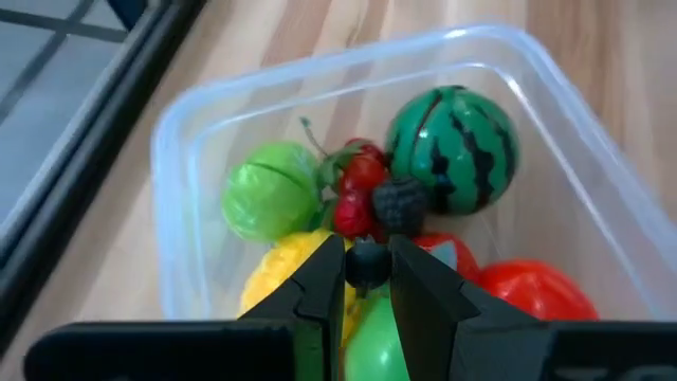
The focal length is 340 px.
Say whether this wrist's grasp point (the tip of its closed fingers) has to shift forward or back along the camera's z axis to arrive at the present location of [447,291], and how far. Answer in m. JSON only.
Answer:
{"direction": "back", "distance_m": 0.041}

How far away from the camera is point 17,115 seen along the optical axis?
1.10 metres

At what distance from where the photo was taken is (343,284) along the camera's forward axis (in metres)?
0.08

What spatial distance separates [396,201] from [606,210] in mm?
136

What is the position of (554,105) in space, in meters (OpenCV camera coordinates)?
(0.136, -0.056, 0.216)

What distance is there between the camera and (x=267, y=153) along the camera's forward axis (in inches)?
6.01

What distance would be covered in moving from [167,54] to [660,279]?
1.066 feet

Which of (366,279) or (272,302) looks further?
(366,279)

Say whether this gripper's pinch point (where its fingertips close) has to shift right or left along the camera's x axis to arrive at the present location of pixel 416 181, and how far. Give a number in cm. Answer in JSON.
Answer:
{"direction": "right", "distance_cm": 2.0}

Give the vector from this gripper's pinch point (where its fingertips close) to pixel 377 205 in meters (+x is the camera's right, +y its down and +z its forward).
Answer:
(0.004, -0.014, 0.028)

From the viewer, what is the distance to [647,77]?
0.729ft

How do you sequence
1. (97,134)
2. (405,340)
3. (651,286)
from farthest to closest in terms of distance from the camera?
(97,134) > (651,286) > (405,340)

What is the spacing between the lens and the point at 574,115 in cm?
21.2

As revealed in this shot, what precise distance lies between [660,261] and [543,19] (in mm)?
178

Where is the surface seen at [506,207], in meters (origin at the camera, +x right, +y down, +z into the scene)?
(0.092, 0.008, 0.189)

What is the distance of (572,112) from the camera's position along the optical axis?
0.21 metres

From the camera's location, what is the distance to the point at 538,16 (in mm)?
248

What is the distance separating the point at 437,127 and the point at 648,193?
5.64 inches

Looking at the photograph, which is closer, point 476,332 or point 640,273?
point 476,332

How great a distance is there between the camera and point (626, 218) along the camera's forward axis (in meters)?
0.18

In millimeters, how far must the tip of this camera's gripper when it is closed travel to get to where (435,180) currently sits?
51

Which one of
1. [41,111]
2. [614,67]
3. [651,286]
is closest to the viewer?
[651,286]

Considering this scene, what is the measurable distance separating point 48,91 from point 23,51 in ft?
0.90

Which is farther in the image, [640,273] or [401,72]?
[401,72]

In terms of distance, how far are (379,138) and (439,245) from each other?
0.10m

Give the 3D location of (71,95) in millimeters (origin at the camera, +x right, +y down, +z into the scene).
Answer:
(-900, -326, 1130)

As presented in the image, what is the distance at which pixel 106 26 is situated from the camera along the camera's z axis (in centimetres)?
136.6
